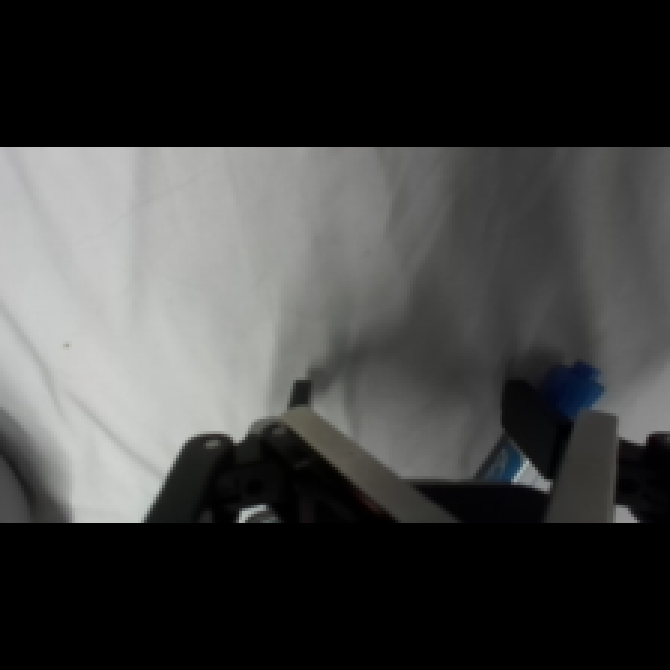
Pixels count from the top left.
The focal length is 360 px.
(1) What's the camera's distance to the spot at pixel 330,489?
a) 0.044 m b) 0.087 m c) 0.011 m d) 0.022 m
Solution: b) 0.087 m
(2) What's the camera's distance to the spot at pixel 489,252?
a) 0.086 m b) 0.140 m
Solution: b) 0.140 m
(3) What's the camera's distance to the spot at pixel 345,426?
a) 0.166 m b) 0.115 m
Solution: a) 0.166 m
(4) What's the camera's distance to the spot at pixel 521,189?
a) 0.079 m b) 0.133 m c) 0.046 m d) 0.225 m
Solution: b) 0.133 m
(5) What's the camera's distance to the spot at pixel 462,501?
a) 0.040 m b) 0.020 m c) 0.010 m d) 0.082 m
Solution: d) 0.082 m
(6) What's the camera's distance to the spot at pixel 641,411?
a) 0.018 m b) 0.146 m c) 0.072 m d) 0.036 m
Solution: b) 0.146 m
